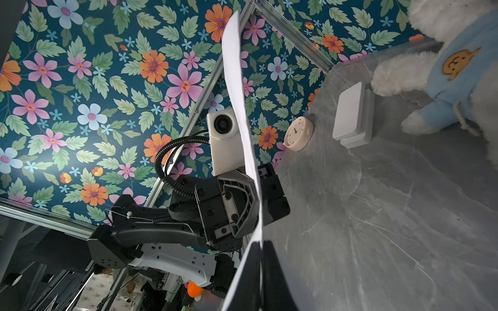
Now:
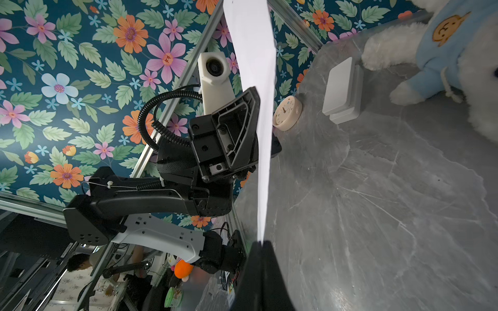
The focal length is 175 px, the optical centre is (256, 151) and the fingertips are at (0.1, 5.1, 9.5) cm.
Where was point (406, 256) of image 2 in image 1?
[425, 303]
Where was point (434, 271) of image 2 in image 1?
out of view
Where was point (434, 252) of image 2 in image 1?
[456, 302]
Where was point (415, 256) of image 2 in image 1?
[435, 305]
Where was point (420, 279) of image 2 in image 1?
out of view
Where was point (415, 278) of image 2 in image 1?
out of view
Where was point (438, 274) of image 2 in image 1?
out of view
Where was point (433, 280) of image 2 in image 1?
out of view
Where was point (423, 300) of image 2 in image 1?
out of view
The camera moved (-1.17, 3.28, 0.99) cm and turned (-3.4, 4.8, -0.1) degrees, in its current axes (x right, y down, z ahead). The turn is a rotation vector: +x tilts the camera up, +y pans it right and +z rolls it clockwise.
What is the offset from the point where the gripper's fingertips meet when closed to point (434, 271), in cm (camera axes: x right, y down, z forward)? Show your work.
Match in image 1: out of view, so can't triangulate
Depth by eye ≈ 21.6 cm
Right of the camera ≈ 22.1 cm
Down from the camera ≈ 14.0 cm
From the fingertips = (right, down, depth) − fingertips = (22.1, 14.0, 21.6) − (0.1, 5.1, 9.5) = (22.0, 8.9, 12.1) cm
Between the fingers? no
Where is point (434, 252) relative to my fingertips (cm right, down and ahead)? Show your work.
Match in image 1: (456, 302)
Lens distortion: small, but non-square pixels can throw off triangulation
Depth by eye ≈ 22.3 cm
Right of the camera ≈ 22.7 cm
Down from the camera ≈ 12.1 cm
From the fingertips = (right, down, depth) − fingertips = (22.7, 12.1, 22.3) − (0.1, 5.1, 9.5) = (22.6, 7.0, 12.8) cm
Between the fingers? no
